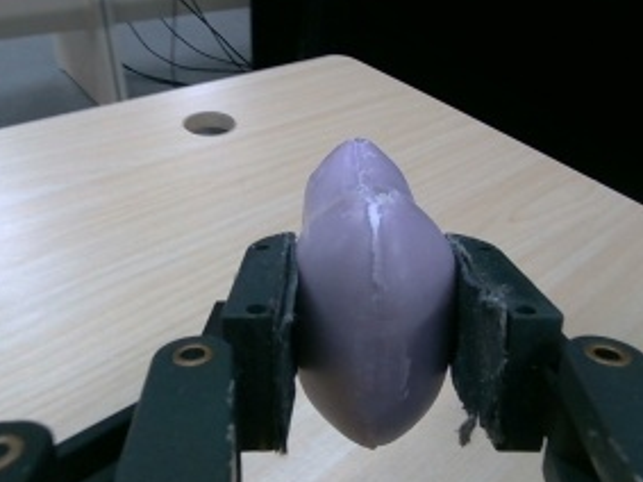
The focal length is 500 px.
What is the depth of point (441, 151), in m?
0.496
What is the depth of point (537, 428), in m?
0.077
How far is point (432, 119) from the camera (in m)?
0.553
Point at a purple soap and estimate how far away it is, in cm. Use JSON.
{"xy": [373, 255], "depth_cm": 8.1}
